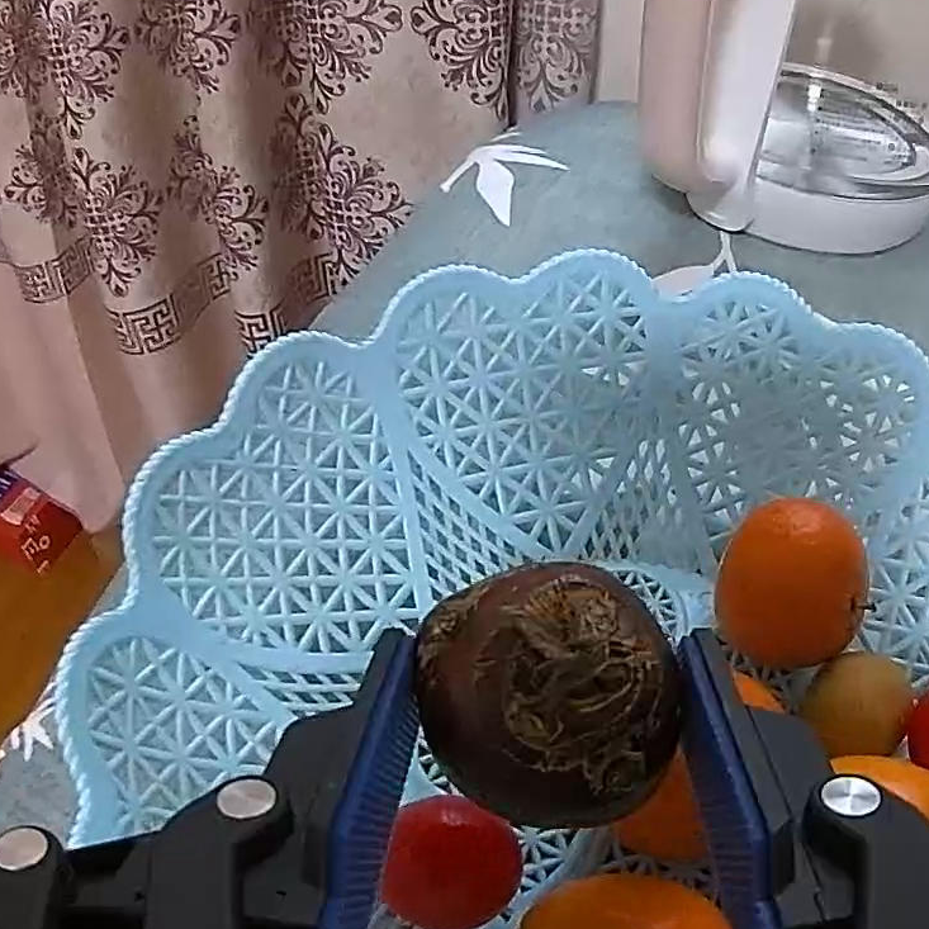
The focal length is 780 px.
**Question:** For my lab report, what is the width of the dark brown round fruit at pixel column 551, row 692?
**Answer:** 3.8 centimeters

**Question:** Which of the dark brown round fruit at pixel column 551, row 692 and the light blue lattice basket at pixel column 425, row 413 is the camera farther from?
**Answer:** The light blue lattice basket

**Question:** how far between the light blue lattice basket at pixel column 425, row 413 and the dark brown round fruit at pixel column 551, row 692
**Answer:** 9.9 centimeters

